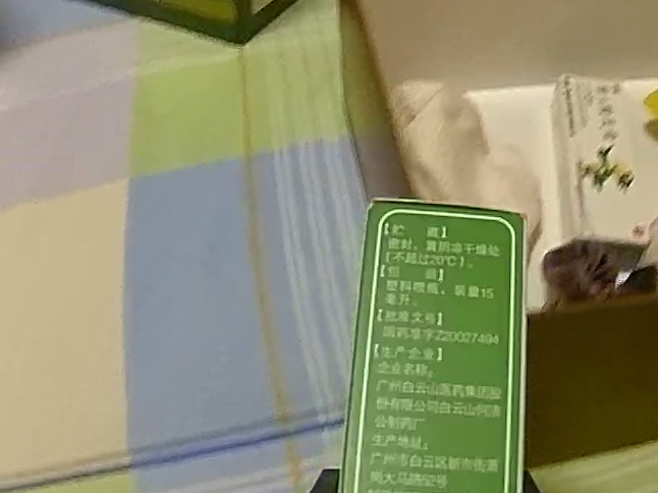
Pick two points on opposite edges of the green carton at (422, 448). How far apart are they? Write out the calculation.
True size ≈ 2.9 cm
Edge pixels: (344, 444), (522, 455)
Size in the image = sqrt((522 - 344)^2 + (455 - 444)^2) = 178 px
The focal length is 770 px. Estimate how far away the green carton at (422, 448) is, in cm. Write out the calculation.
Depth = focal length * true size / size in the image = 770 * 2.9 / 178 = 12.5 cm
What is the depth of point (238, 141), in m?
0.41
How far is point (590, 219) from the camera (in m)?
0.36
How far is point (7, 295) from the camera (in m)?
0.34
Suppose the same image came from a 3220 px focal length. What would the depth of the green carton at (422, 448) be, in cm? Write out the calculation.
Depth = focal length * true size / size in the image = 3220 * 2.9 / 178 = 52.5 cm
